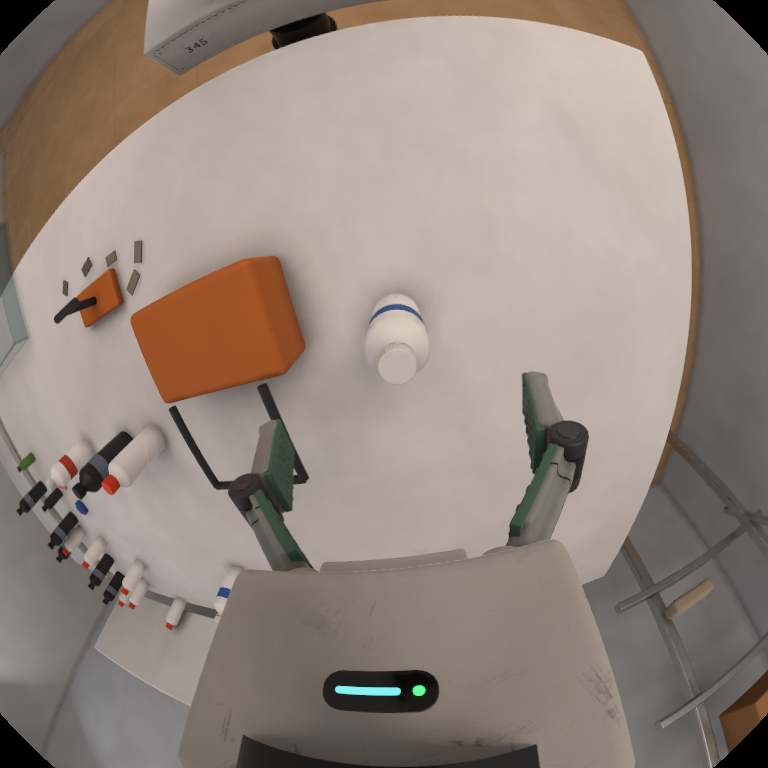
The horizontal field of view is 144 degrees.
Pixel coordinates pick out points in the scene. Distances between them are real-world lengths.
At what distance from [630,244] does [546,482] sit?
17.21 inches

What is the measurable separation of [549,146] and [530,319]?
0.775ft

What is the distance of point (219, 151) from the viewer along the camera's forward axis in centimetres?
27.3

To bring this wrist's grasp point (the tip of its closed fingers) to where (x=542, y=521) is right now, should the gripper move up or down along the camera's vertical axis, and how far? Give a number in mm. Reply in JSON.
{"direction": "down", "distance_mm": 22}

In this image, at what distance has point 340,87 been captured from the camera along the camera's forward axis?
241mm

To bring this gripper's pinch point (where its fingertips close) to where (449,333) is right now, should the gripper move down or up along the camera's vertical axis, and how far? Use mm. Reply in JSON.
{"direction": "up", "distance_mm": 81}

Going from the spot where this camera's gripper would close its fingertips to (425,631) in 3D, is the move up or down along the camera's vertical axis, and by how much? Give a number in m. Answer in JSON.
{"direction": "down", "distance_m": 0.025}

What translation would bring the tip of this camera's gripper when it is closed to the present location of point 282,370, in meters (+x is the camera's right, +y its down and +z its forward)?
(-0.115, -0.032, 0.150)

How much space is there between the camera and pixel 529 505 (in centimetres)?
7.5

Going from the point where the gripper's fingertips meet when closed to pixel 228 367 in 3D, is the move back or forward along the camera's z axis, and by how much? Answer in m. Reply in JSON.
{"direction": "forward", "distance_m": 0.147}

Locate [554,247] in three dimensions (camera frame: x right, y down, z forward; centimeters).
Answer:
(21.6, -17.3, 31.7)

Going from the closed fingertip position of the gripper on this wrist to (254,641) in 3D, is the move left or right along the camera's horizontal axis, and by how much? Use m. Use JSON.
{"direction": "left", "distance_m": 0.035}

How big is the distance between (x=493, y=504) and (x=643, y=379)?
1.152 feet

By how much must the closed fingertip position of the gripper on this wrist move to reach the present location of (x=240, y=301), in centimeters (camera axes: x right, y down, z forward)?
(-15.2, -10.0, 11.6)

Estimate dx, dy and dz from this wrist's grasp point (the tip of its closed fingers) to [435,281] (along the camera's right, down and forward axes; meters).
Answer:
(0.052, -0.140, 0.190)

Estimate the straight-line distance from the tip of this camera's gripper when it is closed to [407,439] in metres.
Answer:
0.294

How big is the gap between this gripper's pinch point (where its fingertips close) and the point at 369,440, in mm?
298

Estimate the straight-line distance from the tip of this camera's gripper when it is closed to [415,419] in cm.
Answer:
27.5

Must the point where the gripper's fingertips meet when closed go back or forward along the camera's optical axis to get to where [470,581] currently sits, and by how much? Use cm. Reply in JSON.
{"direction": "back", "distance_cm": 10.9}

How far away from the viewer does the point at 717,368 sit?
36.15 inches
